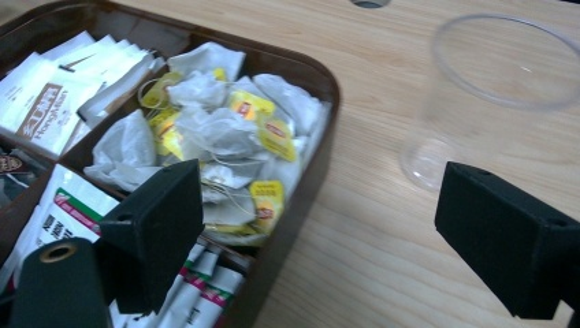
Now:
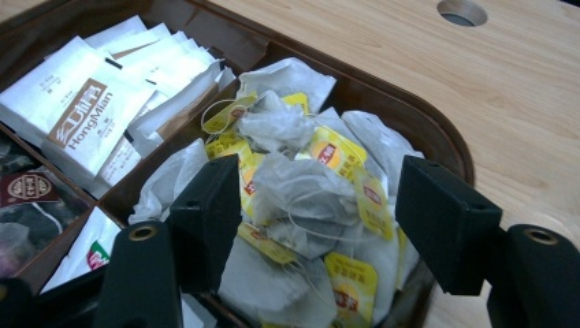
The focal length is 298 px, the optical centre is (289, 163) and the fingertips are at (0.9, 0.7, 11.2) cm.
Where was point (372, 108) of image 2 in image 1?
[279, 72]
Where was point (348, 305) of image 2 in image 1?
[267, 216]
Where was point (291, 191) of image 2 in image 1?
[210, 134]
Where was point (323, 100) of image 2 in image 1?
[236, 70]
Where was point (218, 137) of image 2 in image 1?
[158, 113]
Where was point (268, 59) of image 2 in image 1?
[191, 47]
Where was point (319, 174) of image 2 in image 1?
[229, 118]
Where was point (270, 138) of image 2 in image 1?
[192, 100]
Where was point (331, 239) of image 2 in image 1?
[252, 172]
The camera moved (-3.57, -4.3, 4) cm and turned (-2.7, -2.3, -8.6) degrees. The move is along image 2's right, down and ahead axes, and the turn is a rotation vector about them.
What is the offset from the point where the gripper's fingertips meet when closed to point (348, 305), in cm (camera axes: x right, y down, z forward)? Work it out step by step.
In image 1: (267, 216)
Lens distortion: small
Without the rotation = (267, 216) rotated by (2.7, 2.3, 8.6) degrees = (273, 199)
Parallax in y = 199 - 305 = -106 px
Pixels from centre = 199 - 163 = 36 px
Depth = (focal length · move down - pixels from centre · move ahead) / parallax = (298 · (-4.3) - 36 · 4) / (-106) = (-1281.4 - 144) / (-106) = -1425.4 / (-106) = 13.4 cm
Right of the camera = (x - centre x) · depth / focal length = (348 - 289) · 13.4 / 298 = 2.7 cm
Down from the camera = (y - centre y) · depth / focal length = (305 - 163) · 13.4 / 298 = 6.4 cm
Offset = (right, down, depth) - fingertips = (2.7, 6.4, 13.4) - (0.9, 0.7, 11.2) = (1.8, 5.7, 2.2) cm
Between the fingers? no
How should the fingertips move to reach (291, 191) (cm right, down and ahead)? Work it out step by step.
In image 1: (210, 134)
Lens distortion: small
Without the rotation = (210, 134) rotated by (2.7, 2.3, 8.6) degrees = (228, 110)
Parallax in y = 110 - 191 = -81 px
Pixels from centre = 110 - 163 = -53 px
Depth = (focal length · move down - pixels from centre · move ahead) / parallax = (298 · (-4.3) - (-53) · 4) / (-81) = (-1281.4 - (-212)) / (-81) = -1069.4 / (-81) = 13.2 cm
Right of the camera = (x - centre x) · depth / focal length = (291 - 289) · 13.2 / 298 = 0.1 cm
Down from the camera = (y - centre y) · depth / focal length = (191 - 163) · 13.2 / 298 = 1.2 cm
Offset = (right, down, depth) - fingertips = (0.1, 1.2, 13.2) - (0.9, 0.7, 11.2) = (-0.8, 0.5, 2.0) cm
Between the fingers? no
